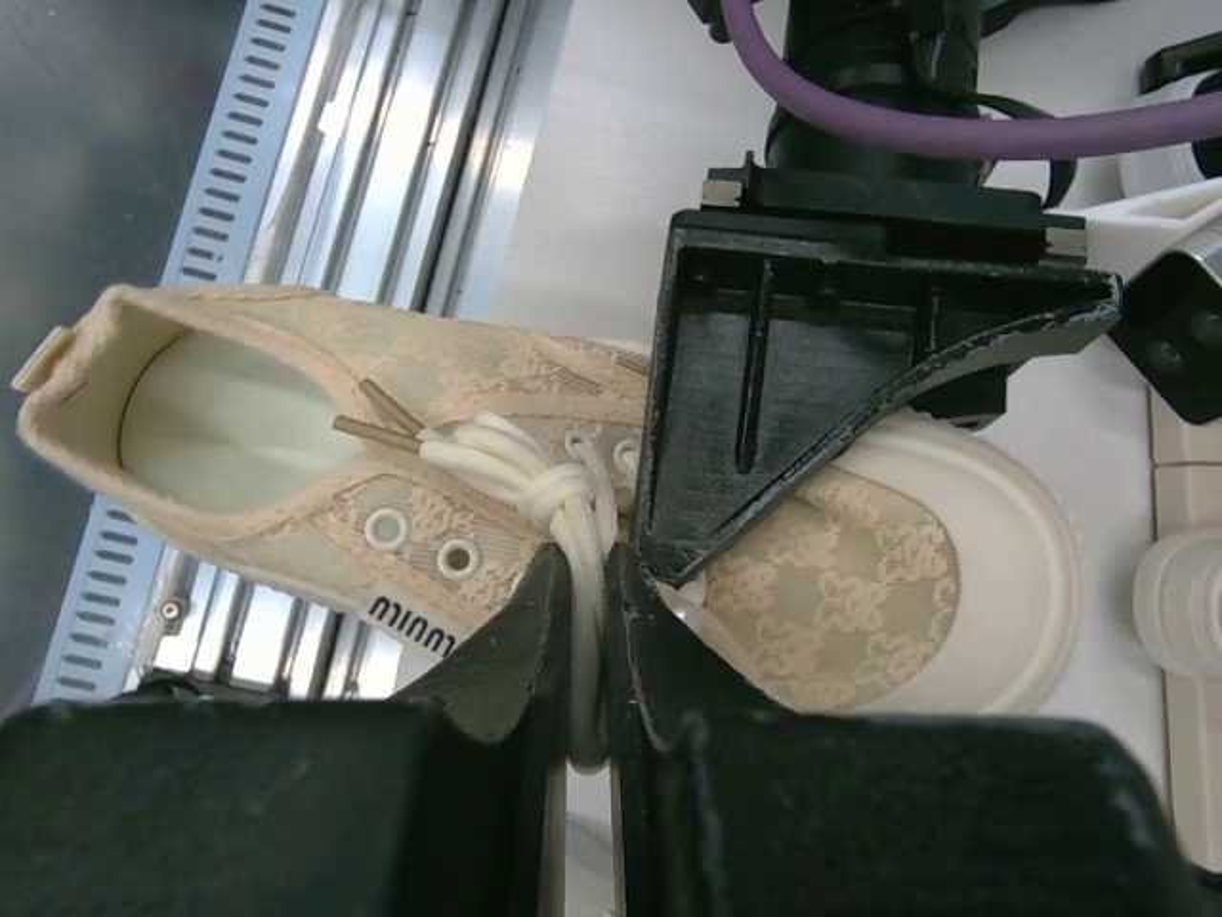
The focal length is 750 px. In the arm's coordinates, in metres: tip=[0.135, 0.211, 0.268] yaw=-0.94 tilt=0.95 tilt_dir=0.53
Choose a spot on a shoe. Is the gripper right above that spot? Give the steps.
Shoe: pixel (913, 581)
Going straight down, the gripper lands at: (592, 566)
Error right in the image: about 0.076 m
Error up in the image: about -0.005 m
Image right, in the arm's axes = (cos(yaw), sin(yaw)) = (cos(-0.94), sin(-0.94)) = (0.590, -0.808)
Image up, in the arm's axes = (-sin(yaw), cos(yaw)) = (0.808, 0.590)
Move = error right * image right + error up * image up = 0.076 * (0.590, -0.808) + (-0.005) * (0.808, 0.590) = (0.041, -0.064) m
Goal = tip + move = (0.135, 0.211) + (0.041, -0.064) = (0.176, 0.147) m
Length of the move = sqrt(0.041^2 + (-0.064)^2) = 0.076 m
Lined up (within 0.02 m)? 0.076 >= 0.02, so no
